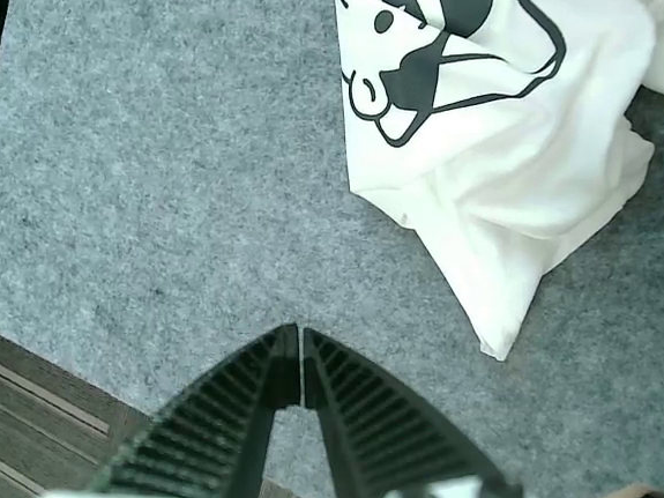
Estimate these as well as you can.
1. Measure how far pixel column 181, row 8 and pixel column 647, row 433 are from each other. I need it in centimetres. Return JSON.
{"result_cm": 32.7}
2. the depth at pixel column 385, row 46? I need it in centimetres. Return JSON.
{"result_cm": 21.8}
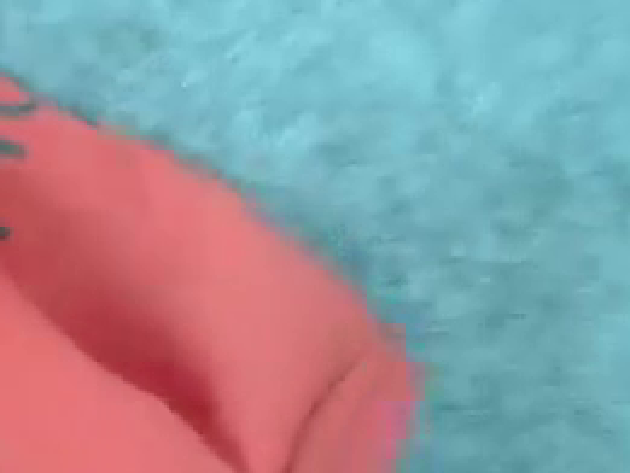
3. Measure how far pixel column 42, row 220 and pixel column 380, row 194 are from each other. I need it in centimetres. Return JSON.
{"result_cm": 7.2}
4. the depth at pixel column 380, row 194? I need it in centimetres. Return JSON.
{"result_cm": 21.5}
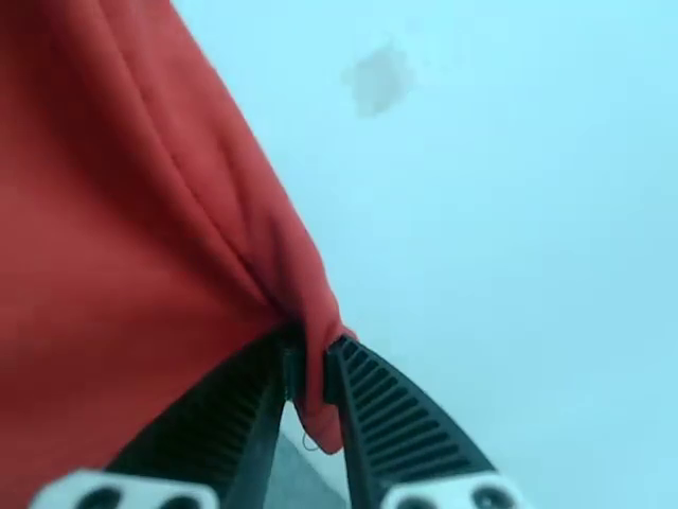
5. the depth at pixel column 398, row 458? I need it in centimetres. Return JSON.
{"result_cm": 8.4}
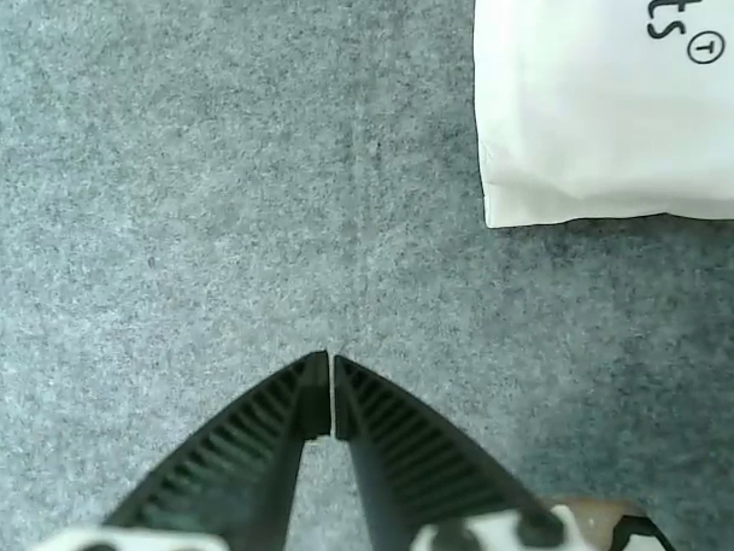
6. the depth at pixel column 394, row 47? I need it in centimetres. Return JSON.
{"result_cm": 22.7}
